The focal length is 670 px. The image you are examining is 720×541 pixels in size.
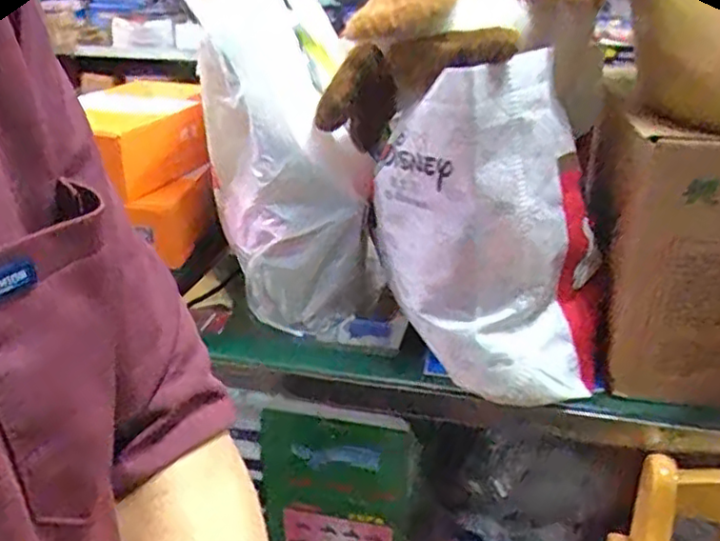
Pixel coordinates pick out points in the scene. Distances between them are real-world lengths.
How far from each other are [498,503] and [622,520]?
0.137 m

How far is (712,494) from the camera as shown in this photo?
0.574m

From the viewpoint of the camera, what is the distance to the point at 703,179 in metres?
0.510

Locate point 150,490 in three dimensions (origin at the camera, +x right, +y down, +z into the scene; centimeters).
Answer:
(-9.5, 10.0, 30.5)

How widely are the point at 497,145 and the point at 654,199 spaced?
0.217m

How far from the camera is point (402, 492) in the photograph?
70.3cm

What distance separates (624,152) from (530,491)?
37.2 centimetres

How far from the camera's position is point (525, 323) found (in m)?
0.585

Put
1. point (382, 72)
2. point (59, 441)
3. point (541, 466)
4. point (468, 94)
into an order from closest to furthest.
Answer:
1. point (59, 441)
2. point (468, 94)
3. point (382, 72)
4. point (541, 466)

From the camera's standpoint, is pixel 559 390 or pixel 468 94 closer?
pixel 468 94

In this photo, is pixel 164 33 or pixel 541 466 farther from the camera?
pixel 164 33

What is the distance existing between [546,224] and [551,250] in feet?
0.094

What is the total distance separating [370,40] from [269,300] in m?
0.292

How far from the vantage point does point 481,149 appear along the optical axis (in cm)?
53.3

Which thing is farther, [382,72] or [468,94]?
[382,72]

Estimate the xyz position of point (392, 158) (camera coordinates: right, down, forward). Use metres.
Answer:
(0.028, -0.096, 0.575)

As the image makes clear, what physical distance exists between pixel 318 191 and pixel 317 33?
0.942 feet

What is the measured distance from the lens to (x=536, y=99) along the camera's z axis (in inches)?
23.15

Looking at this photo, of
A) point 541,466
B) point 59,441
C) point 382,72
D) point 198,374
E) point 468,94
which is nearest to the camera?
point 59,441

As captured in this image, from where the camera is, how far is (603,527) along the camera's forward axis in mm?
682

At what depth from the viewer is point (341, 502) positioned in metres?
0.741

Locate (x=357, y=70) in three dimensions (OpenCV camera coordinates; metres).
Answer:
(-0.002, -0.169, 0.567)

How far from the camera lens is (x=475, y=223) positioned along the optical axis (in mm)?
538
